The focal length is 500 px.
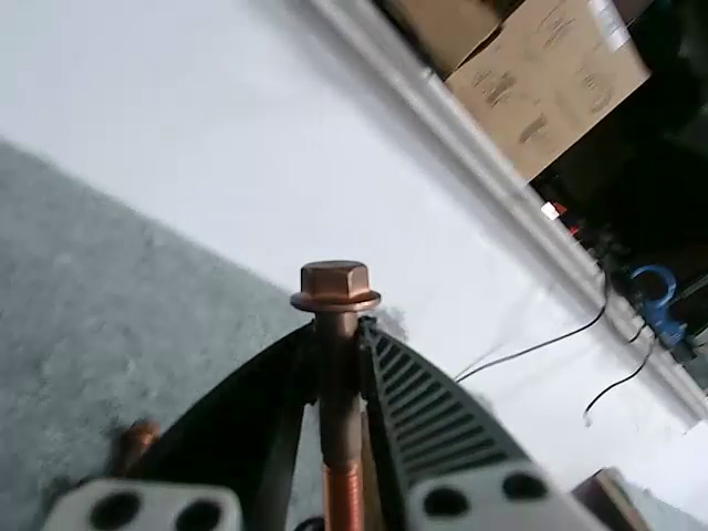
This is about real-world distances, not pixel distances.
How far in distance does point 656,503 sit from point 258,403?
150.1 cm

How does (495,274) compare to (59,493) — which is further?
(495,274)

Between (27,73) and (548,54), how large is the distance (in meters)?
0.47

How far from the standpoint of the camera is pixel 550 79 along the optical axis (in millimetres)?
527

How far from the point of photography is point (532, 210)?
0.63m

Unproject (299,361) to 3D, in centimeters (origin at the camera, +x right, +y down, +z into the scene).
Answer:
(-1.2, 2.1, 11.1)

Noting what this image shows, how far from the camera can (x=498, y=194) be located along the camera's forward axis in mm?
608

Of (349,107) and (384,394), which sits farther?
(349,107)

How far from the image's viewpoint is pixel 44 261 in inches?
12.65

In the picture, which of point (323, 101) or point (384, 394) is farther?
point (323, 101)

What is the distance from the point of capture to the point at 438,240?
0.62 metres

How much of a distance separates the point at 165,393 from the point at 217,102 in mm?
257

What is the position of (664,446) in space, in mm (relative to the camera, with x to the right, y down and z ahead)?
(727, 417, 1168)

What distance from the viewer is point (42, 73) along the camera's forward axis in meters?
0.38

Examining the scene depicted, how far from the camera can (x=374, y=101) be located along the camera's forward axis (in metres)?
0.49

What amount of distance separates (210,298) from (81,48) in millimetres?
219

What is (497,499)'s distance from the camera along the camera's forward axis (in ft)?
0.22
